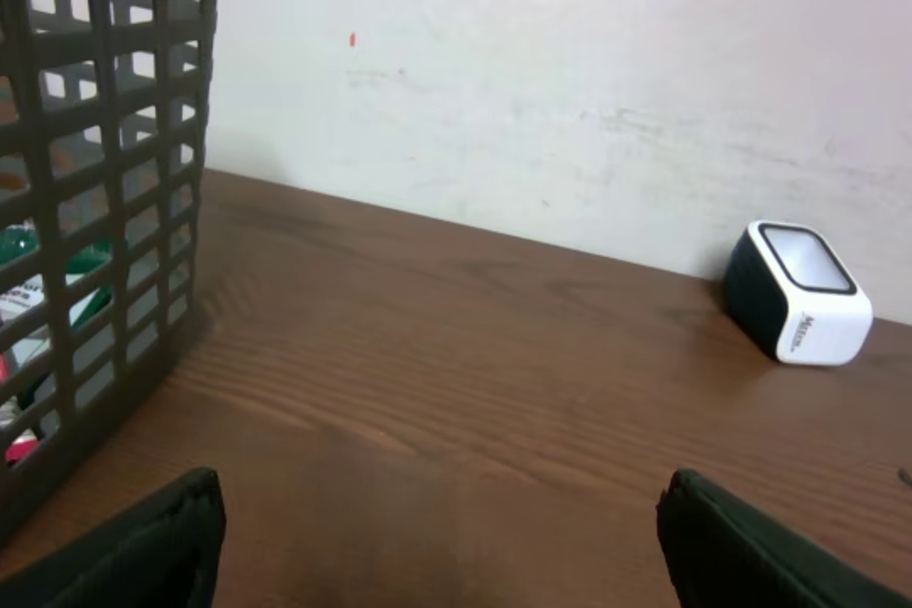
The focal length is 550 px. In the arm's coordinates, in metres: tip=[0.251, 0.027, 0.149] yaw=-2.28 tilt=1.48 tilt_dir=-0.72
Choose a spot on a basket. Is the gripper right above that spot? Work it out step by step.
Basket: at (41, 65)
Going straight down, the gripper lands: below the picture
Error right in the picture ≈ -0.131 m
Error up in the picture ≈ 0.119 m
Picture right, in the arm's axes = (cos(yaw), sin(yaw)) = (cos(-2.28), sin(-2.28)) = (-0.651, -0.759)
Picture up, in the arm's axes = (-sin(yaw), cos(yaw)) = (0.759, -0.651)
Move = error right · picture right + error up · picture up = -0.131 · (-0.651, -0.759) + 0.119 · (0.759, -0.651) = (0.176, 0.022) m
Target = tip + move = (0.251, 0.027) + (0.176, 0.022) = (0.427, 0.049) m
Distance to move = √(0.176² + 0.022²) = 0.177 m
Lined up (within 0.02 m)? 0.177 ≥ 0.02, so no
